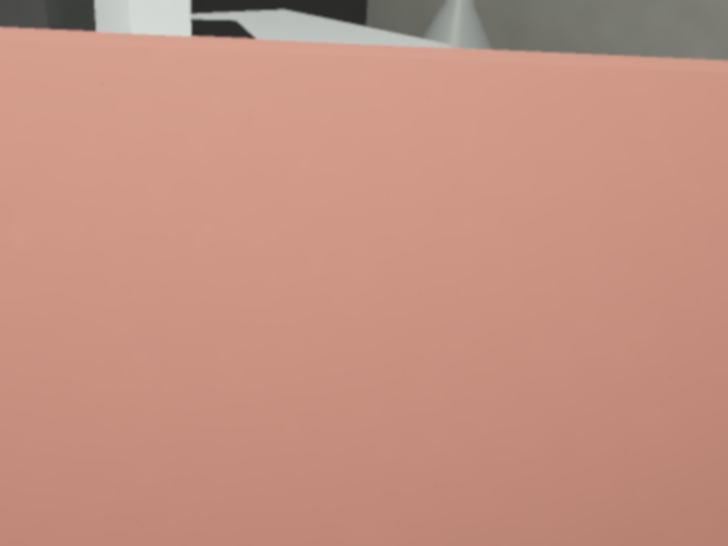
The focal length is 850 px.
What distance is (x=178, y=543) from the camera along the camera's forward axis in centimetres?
28.4

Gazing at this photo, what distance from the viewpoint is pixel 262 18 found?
36.89 inches

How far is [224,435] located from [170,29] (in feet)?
1.57

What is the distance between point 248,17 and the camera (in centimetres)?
94.2

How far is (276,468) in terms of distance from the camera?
27.5 cm

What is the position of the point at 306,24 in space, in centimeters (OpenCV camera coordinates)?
(-6.2, -26.5, 91.3)

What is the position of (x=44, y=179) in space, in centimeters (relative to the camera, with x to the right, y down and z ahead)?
(-8.7, -2.5, 23.1)

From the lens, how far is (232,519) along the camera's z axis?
11.10 inches

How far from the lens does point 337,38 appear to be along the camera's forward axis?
839 mm

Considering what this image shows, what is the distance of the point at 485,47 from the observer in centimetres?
94.1

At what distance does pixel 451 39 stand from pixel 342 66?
73.6cm

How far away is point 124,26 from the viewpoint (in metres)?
0.65

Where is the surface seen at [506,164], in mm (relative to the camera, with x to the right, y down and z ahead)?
(40, -30, 240)

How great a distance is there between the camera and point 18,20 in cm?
63.4
